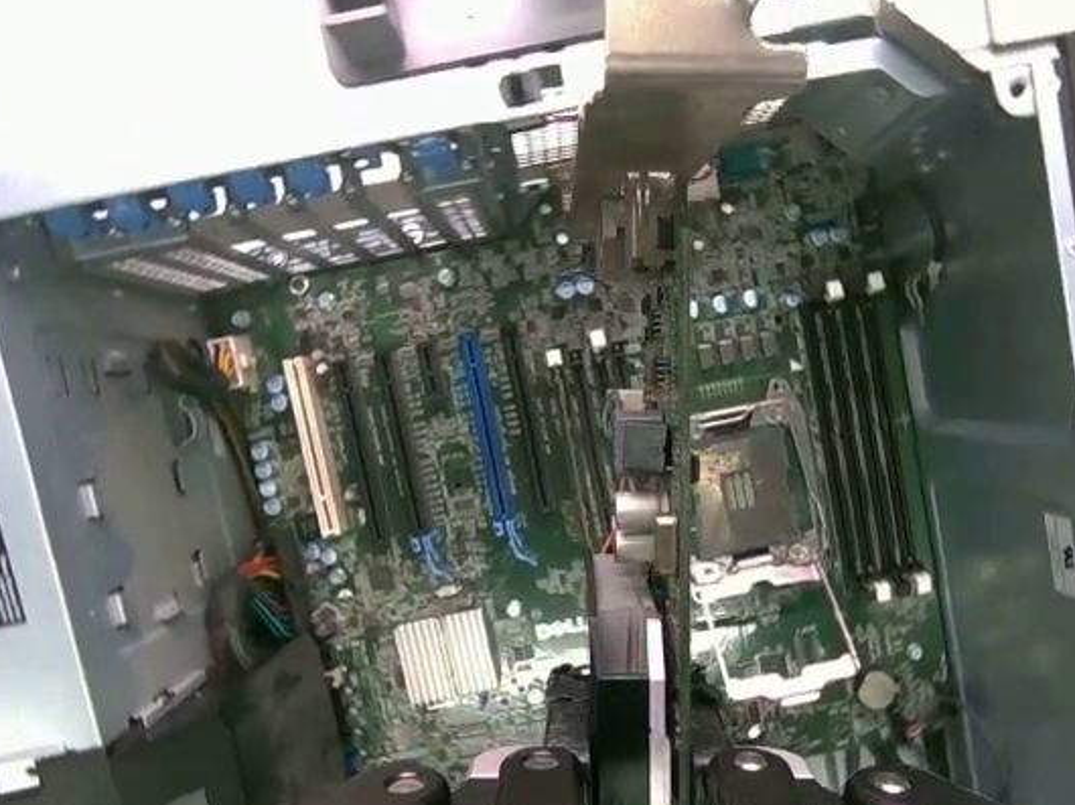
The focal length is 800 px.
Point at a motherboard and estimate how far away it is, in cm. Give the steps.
Pixel: (428, 400)
Edges: (300, 561), (909, 420)
Size in the image = sqrt((909 - 300)^2 + (561 - 420)^2) = 625 px
True size: about 30.6 cm
Depth = focal length * true size / size in the image = 800 * 30.6 / 625 = 39.2 cm
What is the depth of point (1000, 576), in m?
0.34
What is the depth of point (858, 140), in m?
0.32
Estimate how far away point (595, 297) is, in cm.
38.6
